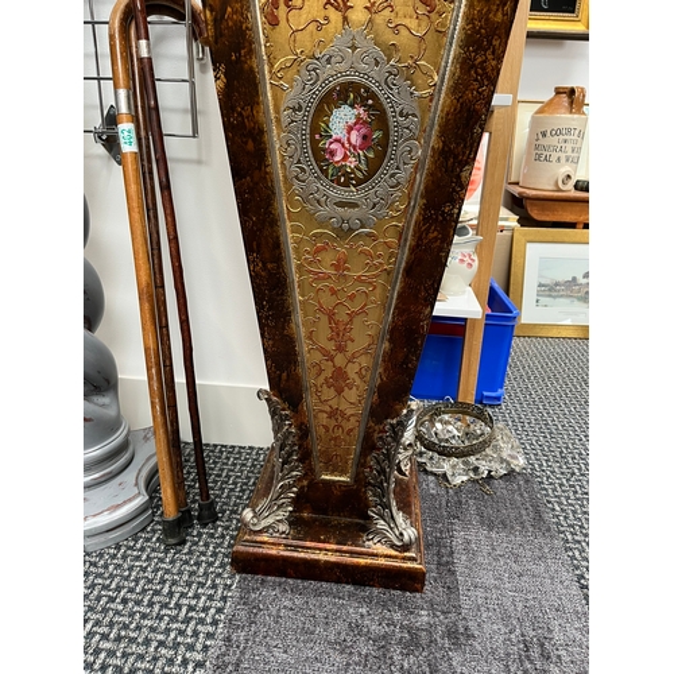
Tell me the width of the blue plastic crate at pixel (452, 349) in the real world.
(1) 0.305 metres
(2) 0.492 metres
(1)
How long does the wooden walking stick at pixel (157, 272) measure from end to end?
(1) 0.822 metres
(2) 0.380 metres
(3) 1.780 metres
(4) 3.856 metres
(1)
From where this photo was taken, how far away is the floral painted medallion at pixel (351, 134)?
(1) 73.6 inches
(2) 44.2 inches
(2)
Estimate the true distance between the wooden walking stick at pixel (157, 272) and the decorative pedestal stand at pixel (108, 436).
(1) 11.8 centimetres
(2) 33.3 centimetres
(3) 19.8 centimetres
(2)
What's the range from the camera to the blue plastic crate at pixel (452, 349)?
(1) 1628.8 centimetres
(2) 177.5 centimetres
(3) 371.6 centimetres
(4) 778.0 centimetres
(2)
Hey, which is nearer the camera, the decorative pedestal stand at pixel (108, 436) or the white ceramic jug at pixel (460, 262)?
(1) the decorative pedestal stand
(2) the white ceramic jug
(1)
